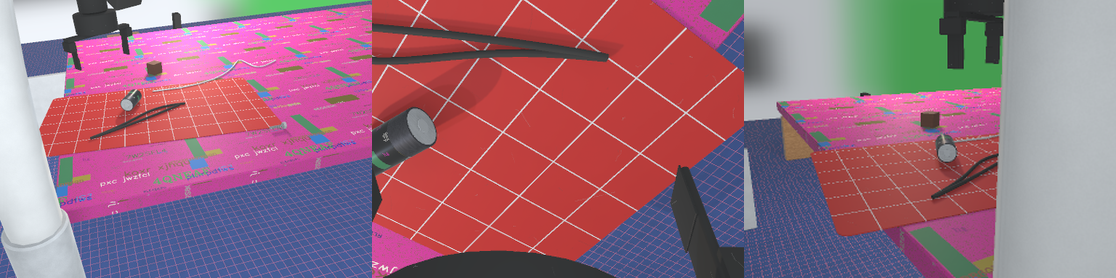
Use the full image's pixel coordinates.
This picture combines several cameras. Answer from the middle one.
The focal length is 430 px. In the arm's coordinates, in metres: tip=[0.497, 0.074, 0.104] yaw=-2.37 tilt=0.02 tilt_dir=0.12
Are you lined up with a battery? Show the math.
Battery: at (394, 141)
Where the gripper would land: (541, 14)
Offset right in the image ≈ -0.106 m
Offset up in the image ≈ -0.086 m
Image right, in the arm's axes = (cos(yaw), sin(yaw)) = (cos(-2.37), sin(-2.37)) = (-0.717, -0.697)
Image up, in the arm's axes = (-sin(yaw), cos(yaw)) = (0.697, -0.717)
Move = offset right × image right + offset up × image up = -0.106 × (-0.717, -0.697) + (-0.086) × (0.697, -0.717) = (0.016, 0.136) m
New position = tip + move = (0.497, 0.074) + (0.016, 0.136) = (0.513, 0.210) m
Distance to move = √(0.016² + 0.136²) = 0.137 m
Lined up (within 0.02 m)? 0.137 ≥ 0.02, so no
